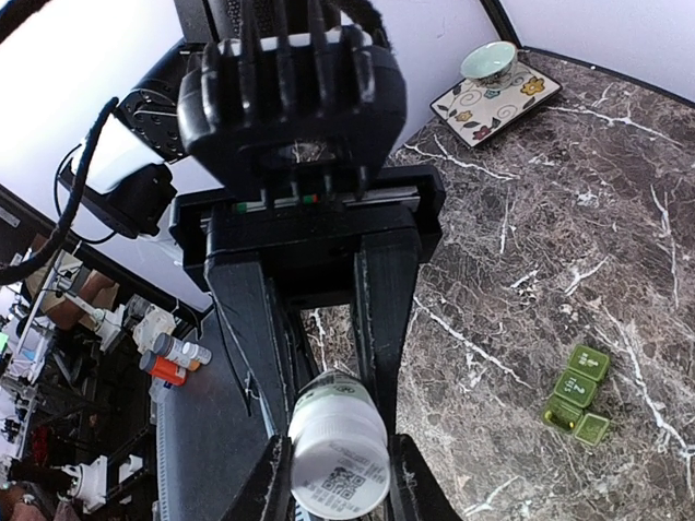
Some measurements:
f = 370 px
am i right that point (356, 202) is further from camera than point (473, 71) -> no
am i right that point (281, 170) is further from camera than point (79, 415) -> no
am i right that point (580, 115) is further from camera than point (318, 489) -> yes
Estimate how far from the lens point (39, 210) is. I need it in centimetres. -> approx. 60.2 cm
